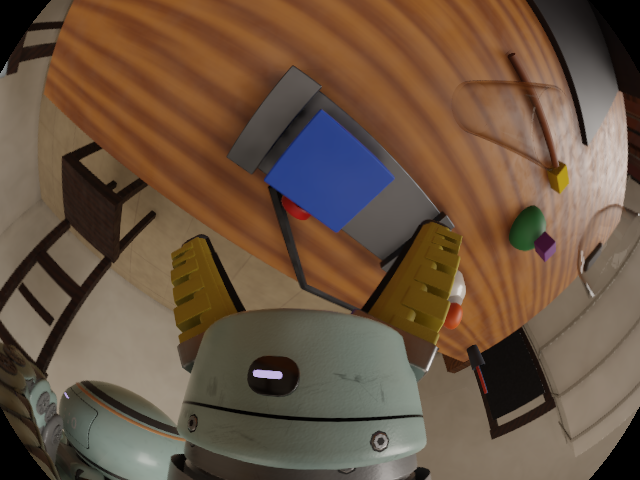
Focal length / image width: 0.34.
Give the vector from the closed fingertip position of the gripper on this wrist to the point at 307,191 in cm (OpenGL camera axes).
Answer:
(-0.8, 5.4, -9.7)

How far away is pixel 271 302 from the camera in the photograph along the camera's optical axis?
1646 mm

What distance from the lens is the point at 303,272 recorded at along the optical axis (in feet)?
1.221

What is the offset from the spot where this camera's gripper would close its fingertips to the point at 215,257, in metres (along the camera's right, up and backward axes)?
(-0.045, -0.003, 0.023)

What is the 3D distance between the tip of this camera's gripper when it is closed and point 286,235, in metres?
0.202

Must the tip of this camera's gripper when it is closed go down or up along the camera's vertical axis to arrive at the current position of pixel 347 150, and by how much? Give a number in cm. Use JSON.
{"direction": "up", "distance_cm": 8.8}

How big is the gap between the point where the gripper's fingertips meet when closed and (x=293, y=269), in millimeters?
260

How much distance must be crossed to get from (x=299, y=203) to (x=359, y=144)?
85mm

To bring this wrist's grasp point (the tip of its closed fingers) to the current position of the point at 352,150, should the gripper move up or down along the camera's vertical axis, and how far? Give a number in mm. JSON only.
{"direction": "up", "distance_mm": 88}

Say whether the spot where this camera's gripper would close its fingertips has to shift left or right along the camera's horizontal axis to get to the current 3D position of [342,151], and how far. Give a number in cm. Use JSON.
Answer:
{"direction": "right", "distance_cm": 2.5}

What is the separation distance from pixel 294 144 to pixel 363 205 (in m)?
0.094

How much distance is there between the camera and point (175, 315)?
0.064 metres

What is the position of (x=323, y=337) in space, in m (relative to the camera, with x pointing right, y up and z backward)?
(0.001, -0.019, -0.040)

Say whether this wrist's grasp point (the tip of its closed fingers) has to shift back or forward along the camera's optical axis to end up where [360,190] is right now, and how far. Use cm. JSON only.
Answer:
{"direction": "forward", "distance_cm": 9.5}

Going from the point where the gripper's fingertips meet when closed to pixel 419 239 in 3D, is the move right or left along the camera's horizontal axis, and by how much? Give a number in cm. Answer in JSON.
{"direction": "right", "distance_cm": 4.9}

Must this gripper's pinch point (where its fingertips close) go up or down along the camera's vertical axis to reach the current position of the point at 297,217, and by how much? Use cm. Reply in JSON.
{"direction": "up", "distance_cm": 3.0}

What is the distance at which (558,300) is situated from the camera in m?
0.794

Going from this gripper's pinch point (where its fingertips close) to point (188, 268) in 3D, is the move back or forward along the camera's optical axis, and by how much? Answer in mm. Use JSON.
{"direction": "back", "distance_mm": 33}

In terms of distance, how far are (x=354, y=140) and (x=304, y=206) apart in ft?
0.278

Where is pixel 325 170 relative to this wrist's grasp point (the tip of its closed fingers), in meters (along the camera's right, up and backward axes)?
(0.010, 0.072, -0.084)
